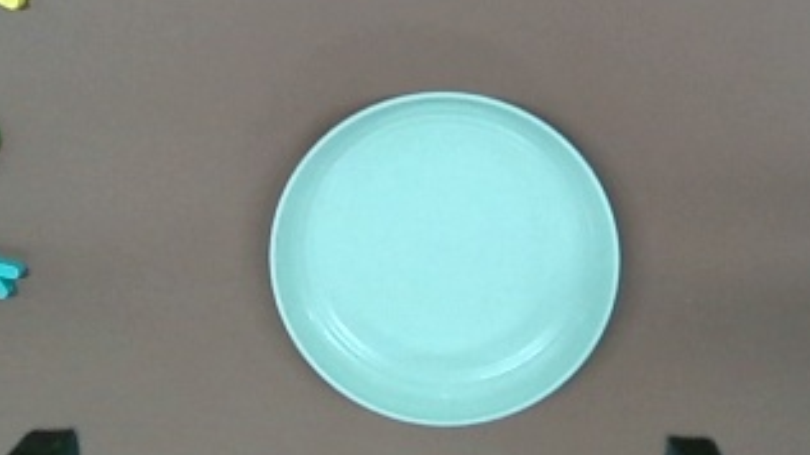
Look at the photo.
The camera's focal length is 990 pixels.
Operator: For a two-finger grasp, how wide is the pale mint-green plate? Measure in metres. Leave out the unit.
Robot: 0.199
Operator: What's the camera depth reading for the pale mint-green plate? Measure in metres. Leave out the unit.
Robot: 0.582
